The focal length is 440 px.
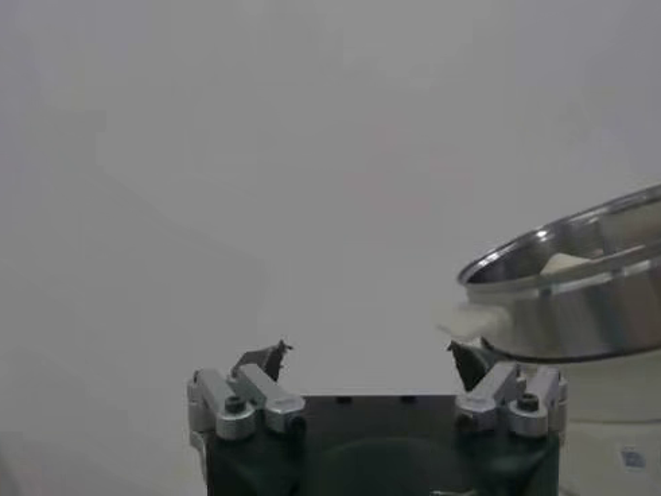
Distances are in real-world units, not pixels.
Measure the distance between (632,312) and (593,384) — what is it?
6.2 centimetres

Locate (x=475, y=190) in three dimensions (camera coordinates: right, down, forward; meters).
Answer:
(0.240, -0.094, 0.722)

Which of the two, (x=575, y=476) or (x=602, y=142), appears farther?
(x=602, y=142)

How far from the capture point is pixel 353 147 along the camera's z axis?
0.680m

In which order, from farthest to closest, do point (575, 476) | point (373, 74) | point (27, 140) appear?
point (373, 74) → point (27, 140) → point (575, 476)

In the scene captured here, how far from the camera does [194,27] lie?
2.085 ft

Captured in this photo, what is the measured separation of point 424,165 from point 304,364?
36.1 centimetres

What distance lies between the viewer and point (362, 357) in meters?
0.672

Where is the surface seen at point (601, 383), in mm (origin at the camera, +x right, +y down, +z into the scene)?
(193, 96, 306)

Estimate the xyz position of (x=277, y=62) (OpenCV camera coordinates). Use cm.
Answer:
(-7.7, -27.4, 66.0)

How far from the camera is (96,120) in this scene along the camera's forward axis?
61.0cm

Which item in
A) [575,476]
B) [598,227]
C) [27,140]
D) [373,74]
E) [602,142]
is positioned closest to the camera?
[575,476]

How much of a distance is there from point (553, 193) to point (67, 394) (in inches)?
31.99

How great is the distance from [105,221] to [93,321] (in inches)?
5.36

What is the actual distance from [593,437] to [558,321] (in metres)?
0.094

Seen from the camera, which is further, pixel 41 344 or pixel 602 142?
pixel 602 142

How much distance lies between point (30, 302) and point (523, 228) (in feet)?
2.448

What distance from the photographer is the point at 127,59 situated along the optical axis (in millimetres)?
617

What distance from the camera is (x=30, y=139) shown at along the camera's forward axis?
0.597 m

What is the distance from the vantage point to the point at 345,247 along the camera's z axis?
2.207ft

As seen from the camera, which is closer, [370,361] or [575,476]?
[575,476]

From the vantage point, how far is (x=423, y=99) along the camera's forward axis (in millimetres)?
711

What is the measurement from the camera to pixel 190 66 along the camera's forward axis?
24.91 inches
